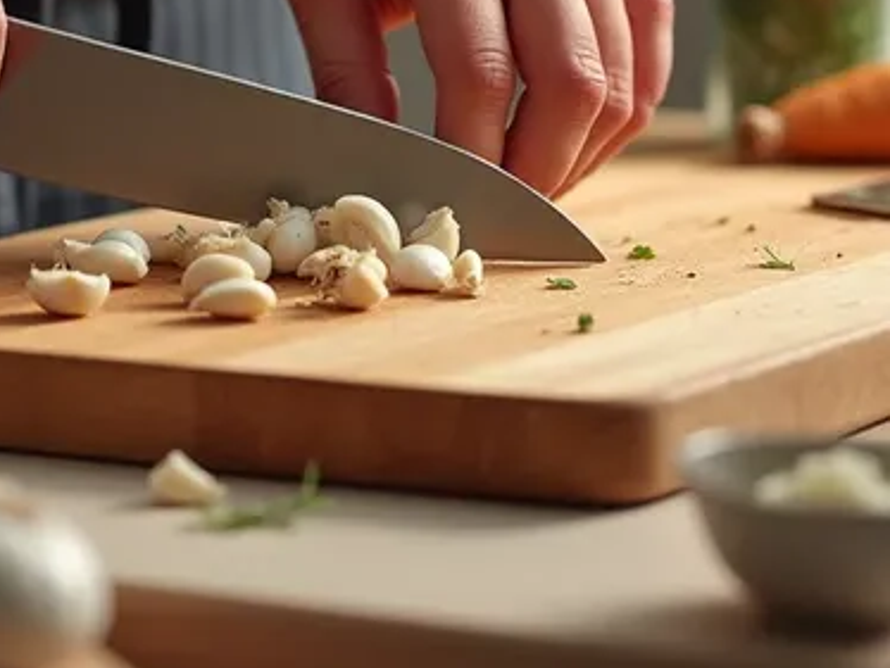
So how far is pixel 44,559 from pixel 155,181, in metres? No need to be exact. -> 0.4 m
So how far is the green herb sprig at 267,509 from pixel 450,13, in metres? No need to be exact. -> 0.3 m
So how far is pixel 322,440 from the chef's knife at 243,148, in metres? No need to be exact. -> 0.2 m
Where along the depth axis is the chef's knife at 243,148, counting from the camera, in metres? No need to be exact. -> 1.4 m
